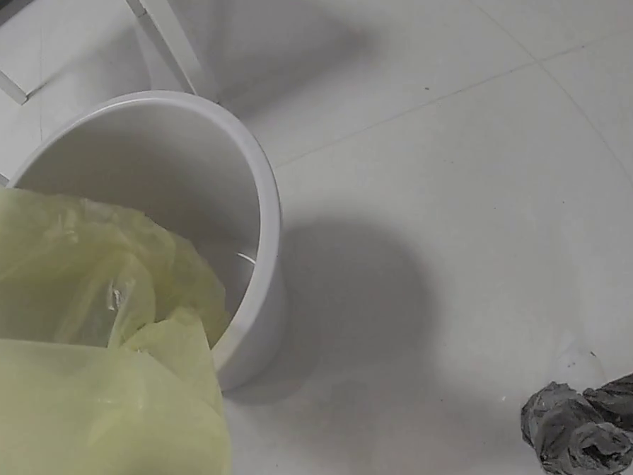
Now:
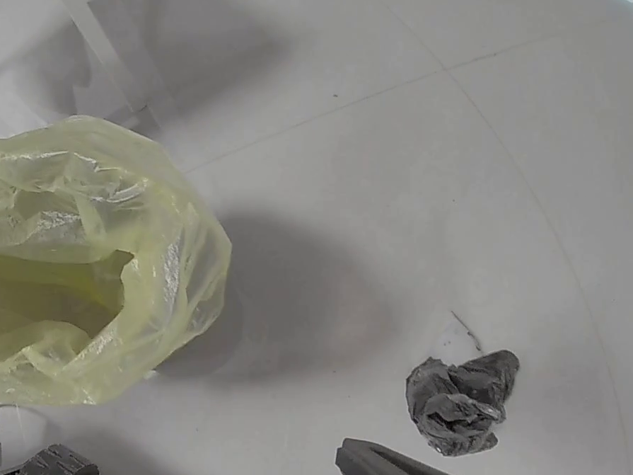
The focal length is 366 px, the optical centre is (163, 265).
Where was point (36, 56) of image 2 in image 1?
[95, 62]
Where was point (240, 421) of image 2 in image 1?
[323, 455]
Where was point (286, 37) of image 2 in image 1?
[366, 31]
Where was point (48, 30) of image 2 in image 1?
[111, 33]
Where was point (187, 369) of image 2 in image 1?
[258, 395]
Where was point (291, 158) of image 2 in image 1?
[382, 155]
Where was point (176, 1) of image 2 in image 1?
out of view
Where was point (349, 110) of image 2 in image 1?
[440, 104]
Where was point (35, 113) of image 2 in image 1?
hidden
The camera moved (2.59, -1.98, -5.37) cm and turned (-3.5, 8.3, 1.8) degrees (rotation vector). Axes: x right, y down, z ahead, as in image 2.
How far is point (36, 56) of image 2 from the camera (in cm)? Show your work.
Match in image 1: (95, 62)
Lens distortion: too large to triangulate
Depth: about 70.9 cm
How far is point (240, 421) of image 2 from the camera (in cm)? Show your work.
Match in image 1: (323, 455)
Lens distortion: too large to triangulate
Depth: about 41.0 cm
